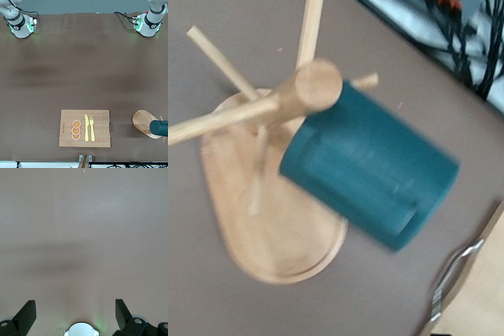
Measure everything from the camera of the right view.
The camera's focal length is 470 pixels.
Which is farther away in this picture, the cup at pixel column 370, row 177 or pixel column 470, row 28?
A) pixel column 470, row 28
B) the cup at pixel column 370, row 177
A
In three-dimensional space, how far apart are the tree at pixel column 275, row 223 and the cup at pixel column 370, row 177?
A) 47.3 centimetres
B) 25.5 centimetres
B
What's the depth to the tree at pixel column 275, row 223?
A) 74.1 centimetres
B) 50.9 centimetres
B
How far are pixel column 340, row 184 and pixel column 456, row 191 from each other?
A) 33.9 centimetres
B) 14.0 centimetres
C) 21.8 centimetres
A
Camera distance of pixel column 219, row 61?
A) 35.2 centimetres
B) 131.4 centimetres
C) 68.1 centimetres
A
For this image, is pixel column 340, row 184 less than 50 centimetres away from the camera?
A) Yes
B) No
A
